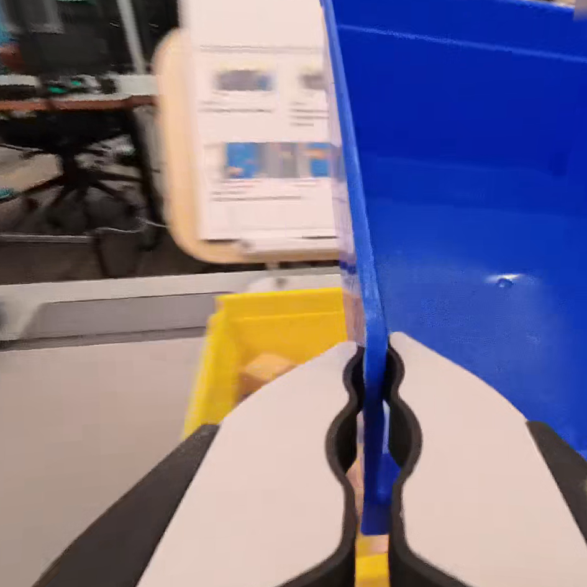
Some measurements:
| range delta pixel (122, 423) minus pixel (521, 253) | 22 cm. |
| Euclidean distance pixel (85, 504) to pixel (122, 423) | 10 cm. |
| pixel (27, 478) observed depth | 46 cm. |
| pixel (85, 504)/pixel (143, 86) closer to camera | Pixel (85, 504). |
| closest to lens, pixel (433, 563) or pixel (125, 466) | Pixel (433, 563). |
| pixel (125, 466) to pixel (433, 563) straight line | 45 cm. |
